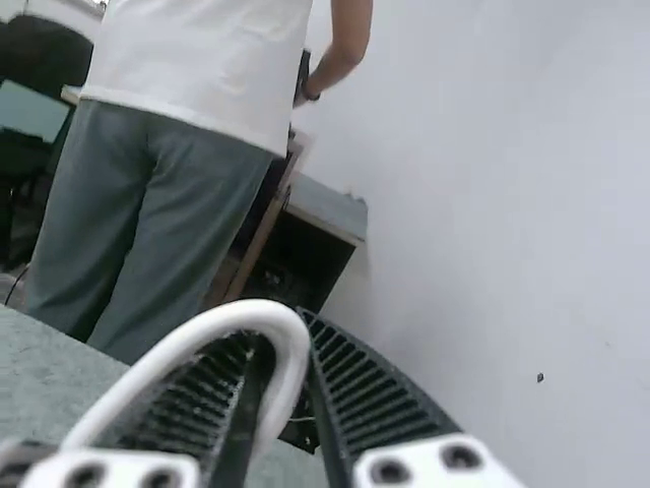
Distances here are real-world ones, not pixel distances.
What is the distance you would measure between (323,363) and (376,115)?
1.51 m

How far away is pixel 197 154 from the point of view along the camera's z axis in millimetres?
707

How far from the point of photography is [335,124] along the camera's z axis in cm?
157.2

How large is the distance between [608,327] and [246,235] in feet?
2.69

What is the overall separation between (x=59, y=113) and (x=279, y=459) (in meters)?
1.46

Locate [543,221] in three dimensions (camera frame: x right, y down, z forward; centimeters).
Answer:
(47.9, -3.7, 98.1)

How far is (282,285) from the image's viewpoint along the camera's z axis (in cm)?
153.1

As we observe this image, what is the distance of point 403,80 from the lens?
1.50 meters

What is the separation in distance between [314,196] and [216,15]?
0.82 metres

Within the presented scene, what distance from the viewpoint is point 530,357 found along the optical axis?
0.83 m

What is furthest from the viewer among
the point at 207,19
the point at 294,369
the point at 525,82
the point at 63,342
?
the point at 525,82

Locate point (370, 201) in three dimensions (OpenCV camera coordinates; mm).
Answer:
(179, -126, 1583)

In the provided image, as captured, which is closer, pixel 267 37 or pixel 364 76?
pixel 267 37

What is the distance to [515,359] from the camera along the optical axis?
87.1 centimetres

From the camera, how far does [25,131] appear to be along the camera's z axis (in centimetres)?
153.6

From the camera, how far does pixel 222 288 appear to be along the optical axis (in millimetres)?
1232

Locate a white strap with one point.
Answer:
[202, 334]

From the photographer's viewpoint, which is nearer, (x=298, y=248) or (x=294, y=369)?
(x=294, y=369)
